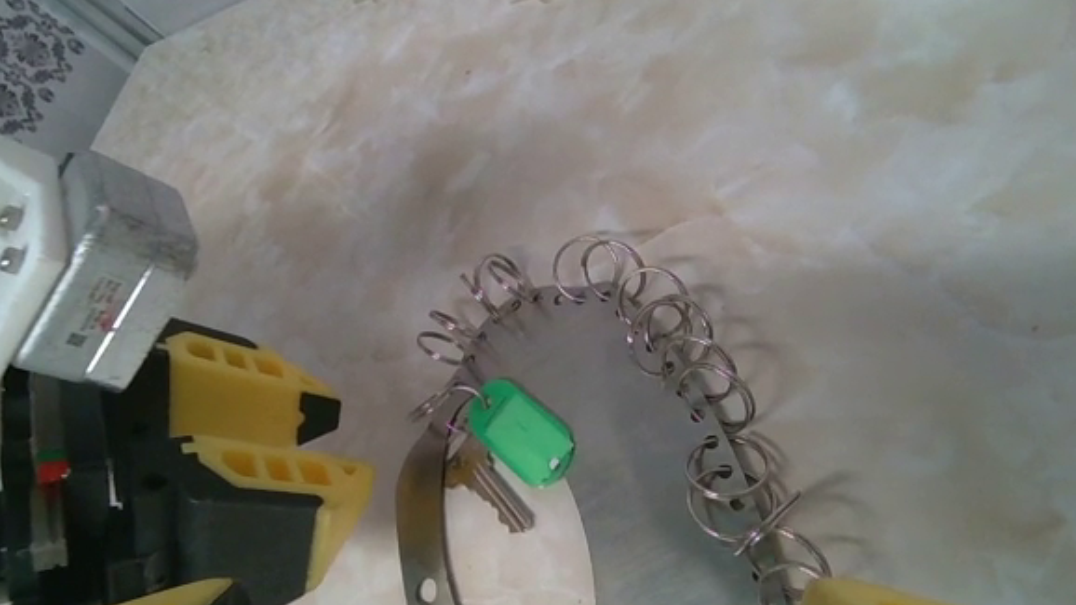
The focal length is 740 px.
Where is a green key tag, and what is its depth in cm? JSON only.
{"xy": [511, 423], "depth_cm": 24.8}
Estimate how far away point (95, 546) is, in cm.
17.8
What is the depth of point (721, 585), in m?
0.192
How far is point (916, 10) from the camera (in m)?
0.233
